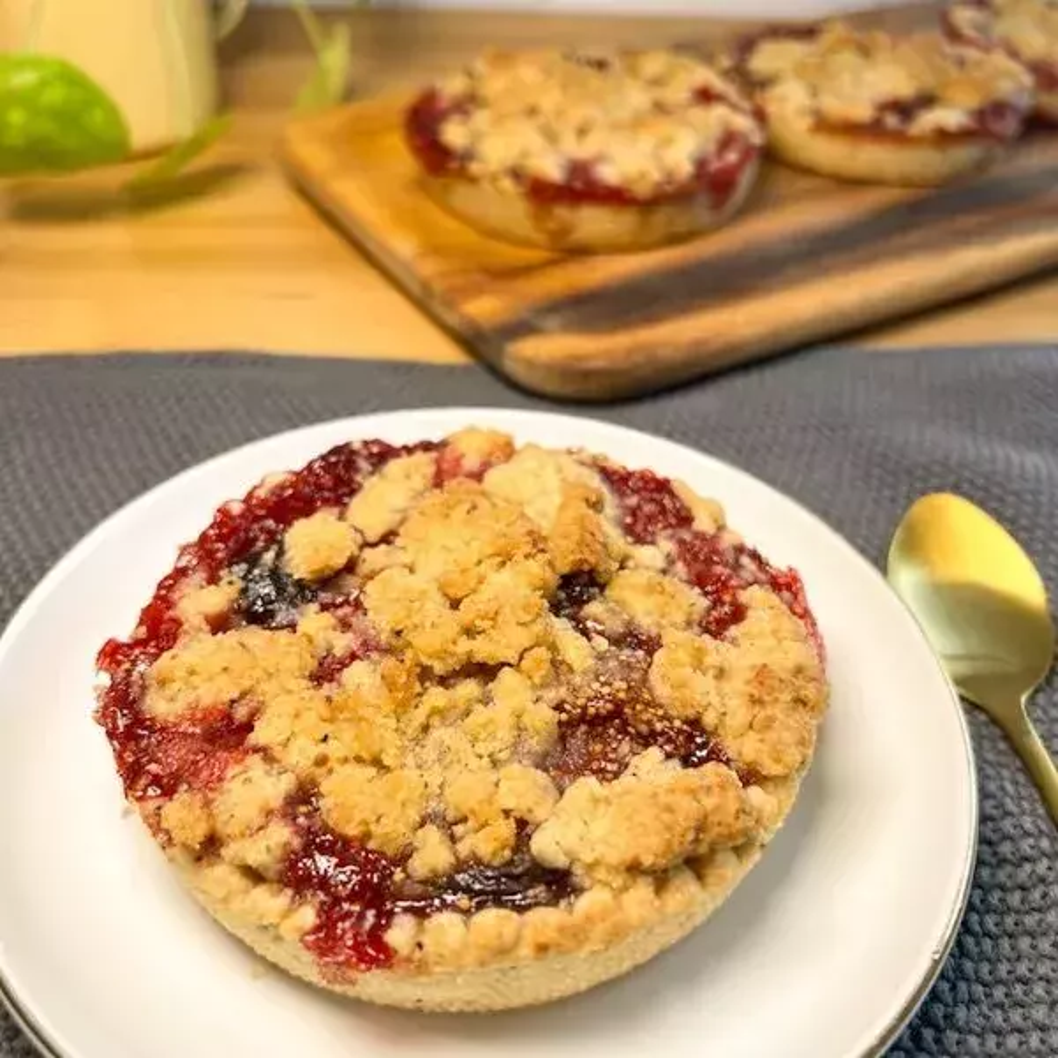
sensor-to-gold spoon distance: 35.9 cm
